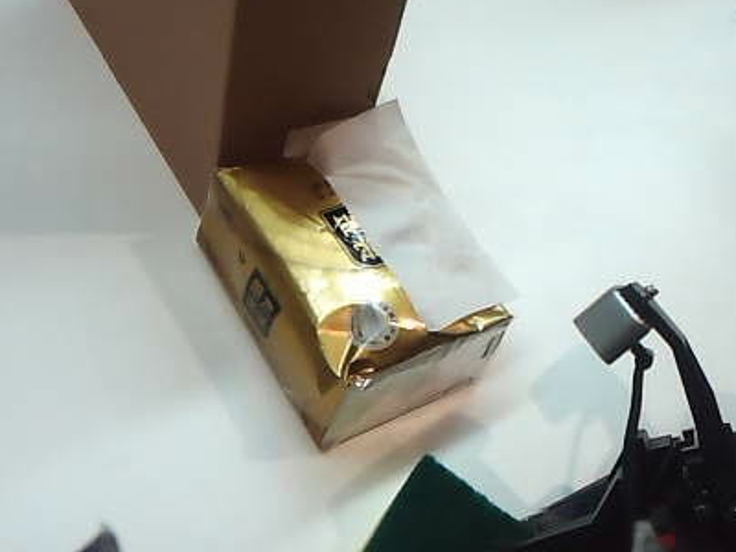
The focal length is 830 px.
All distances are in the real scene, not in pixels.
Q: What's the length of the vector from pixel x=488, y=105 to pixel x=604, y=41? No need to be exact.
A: approx. 18 cm
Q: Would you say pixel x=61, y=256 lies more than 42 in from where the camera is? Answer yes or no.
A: no
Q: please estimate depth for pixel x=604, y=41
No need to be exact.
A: approx. 71 cm
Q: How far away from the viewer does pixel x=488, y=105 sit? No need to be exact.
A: approx. 61 cm
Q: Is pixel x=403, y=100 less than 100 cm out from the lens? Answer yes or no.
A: yes
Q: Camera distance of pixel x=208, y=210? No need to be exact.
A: approx. 43 cm
